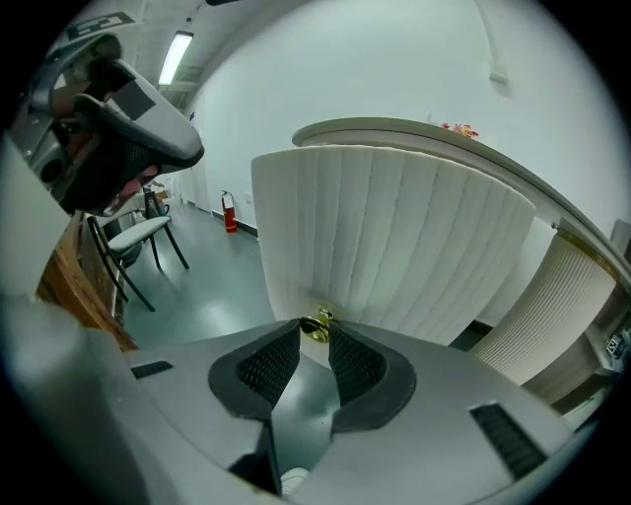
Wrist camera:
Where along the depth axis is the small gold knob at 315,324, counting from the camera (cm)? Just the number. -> 10.9
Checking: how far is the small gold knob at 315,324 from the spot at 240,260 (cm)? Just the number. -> 121.2
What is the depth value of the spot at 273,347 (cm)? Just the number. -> 7.9
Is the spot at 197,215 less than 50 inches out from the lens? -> No
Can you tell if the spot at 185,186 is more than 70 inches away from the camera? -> Yes
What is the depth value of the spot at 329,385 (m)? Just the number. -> 0.434
